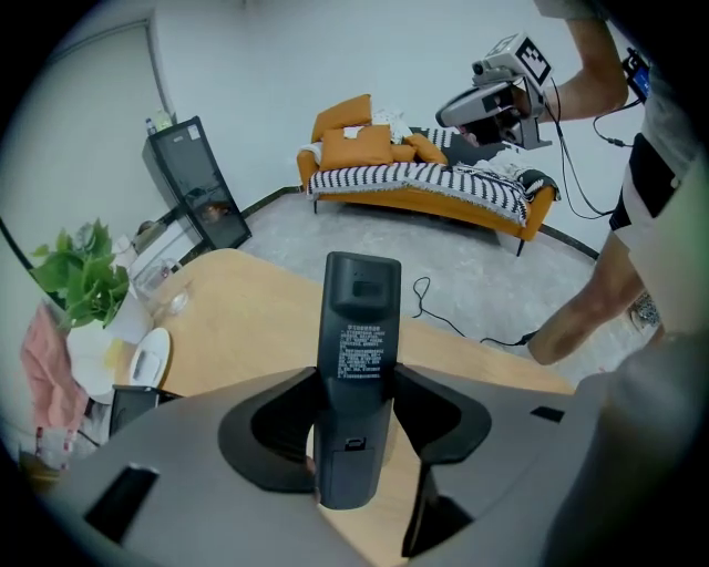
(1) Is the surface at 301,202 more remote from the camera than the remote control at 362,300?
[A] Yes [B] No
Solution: [A] Yes
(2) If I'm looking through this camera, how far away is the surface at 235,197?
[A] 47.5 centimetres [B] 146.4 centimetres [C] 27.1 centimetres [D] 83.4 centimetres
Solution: [B] 146.4 centimetres
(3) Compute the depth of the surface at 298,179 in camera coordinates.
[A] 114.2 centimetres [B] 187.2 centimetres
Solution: [B] 187.2 centimetres
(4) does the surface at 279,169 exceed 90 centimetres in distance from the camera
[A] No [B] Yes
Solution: [B] Yes
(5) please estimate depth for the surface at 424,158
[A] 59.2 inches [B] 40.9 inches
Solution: [B] 40.9 inches
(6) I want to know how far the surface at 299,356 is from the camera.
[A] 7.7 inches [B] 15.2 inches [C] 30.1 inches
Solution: [A] 7.7 inches
